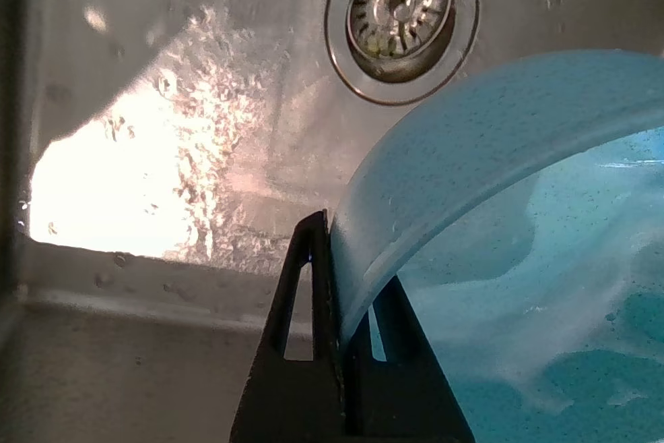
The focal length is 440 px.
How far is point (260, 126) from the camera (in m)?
0.319
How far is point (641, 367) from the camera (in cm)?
13.9
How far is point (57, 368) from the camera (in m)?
0.286
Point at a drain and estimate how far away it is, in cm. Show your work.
Pixel: (398, 39)
Endpoints: (329, 52), (466, 52)
Size in pixels = 466 − 329 = 137 px
True size ≈ 10.1 cm
Depth = focal length × true size / size in pixels = 440 × 10.1 / 137 = 32.4 cm
